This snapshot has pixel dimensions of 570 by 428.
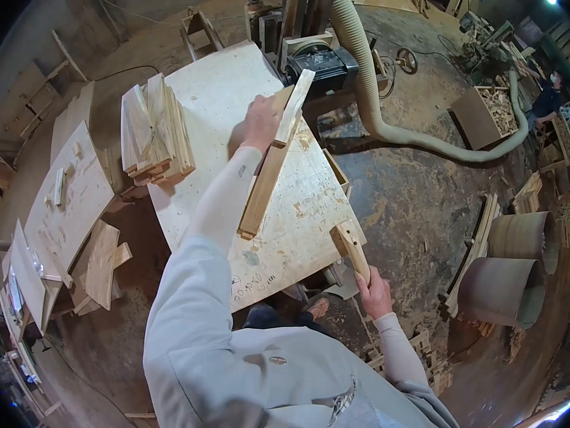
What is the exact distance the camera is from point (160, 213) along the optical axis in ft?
1.84

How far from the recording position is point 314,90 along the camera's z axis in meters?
1.08

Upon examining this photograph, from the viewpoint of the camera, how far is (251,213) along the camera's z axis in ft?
1.81

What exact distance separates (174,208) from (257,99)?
0.37 metres

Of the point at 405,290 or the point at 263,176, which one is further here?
the point at 405,290

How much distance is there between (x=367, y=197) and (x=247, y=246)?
4.035 feet

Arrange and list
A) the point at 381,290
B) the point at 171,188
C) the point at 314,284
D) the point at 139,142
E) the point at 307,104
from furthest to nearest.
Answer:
1. the point at 307,104
2. the point at 314,284
3. the point at 171,188
4. the point at 381,290
5. the point at 139,142

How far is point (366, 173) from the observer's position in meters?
1.58

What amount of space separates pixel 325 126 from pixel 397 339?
4.994ft

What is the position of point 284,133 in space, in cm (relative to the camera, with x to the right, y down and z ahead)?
(-0.3, -21.0, 54.9)

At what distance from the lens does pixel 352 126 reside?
1588mm

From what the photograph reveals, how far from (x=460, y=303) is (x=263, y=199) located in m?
2.04

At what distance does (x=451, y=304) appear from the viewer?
138.9cm

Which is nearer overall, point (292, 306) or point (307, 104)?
point (307, 104)

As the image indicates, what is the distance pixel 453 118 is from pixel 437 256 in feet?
4.82

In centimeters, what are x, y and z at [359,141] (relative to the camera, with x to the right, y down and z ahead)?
(59.0, -57.7, 161.3)

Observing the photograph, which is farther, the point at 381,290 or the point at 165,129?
the point at 381,290

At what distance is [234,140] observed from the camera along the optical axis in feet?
1.92

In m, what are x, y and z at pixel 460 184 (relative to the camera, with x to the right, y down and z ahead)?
(1.718, -0.294, 1.632)

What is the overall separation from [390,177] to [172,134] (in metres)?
1.58

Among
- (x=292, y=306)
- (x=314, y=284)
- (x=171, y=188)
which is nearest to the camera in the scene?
(x=171, y=188)

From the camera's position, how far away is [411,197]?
1.56m

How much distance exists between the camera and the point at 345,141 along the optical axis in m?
1.58
